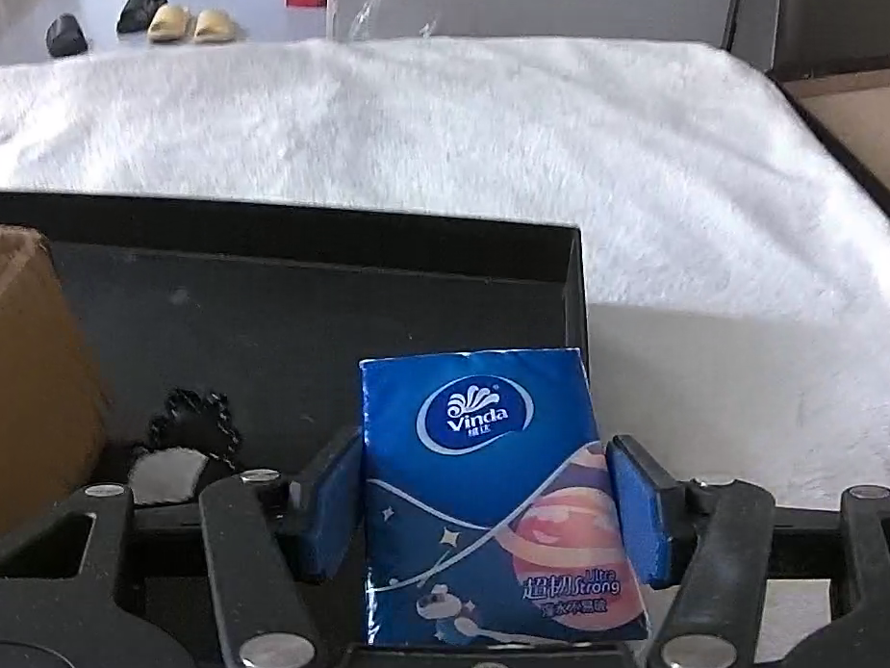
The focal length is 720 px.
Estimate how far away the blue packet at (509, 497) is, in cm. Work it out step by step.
Actual size ~ 4.0 cm
Edges: (364, 505), (613, 492)
Apparent size = sqrt((613 - 364)**2 + (505 - 492)**2) = 249 px
Depth = focal length * actual size / apparent size = 720 * 4.0 / 249 = 11.6 cm
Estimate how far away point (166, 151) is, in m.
0.428
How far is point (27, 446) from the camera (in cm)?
17.5
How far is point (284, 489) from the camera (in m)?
0.095
